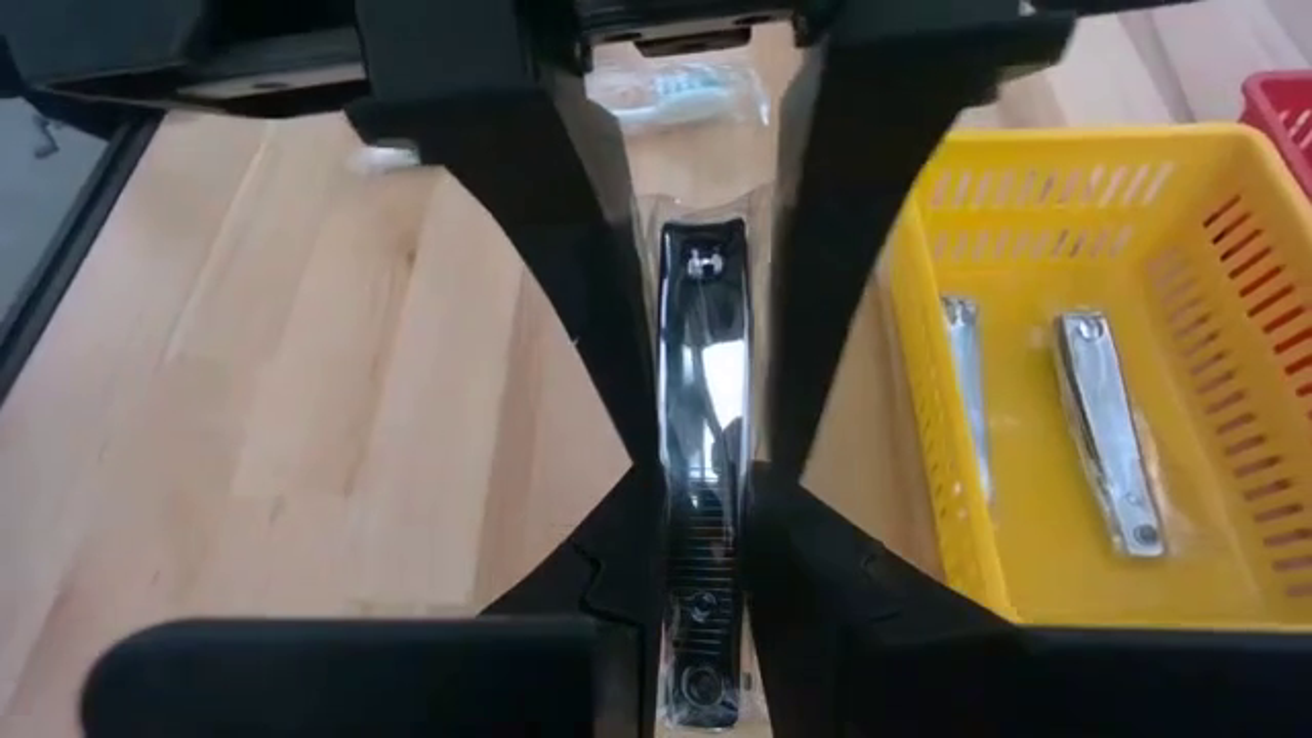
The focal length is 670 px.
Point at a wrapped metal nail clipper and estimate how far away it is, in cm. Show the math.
Location: (698, 515)
Edges: (662, 464), (750, 463)
Span in pixels = sqrt((750 - 662)**2 + (464 - 463)**2) = 88 px
Real span ~ 1.3 cm
Depth = focal length * real span / span in pixels = 670 * 1.3 / 88 = 9.9 cm
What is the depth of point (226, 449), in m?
0.237
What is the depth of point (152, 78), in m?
0.084
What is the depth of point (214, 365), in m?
0.255
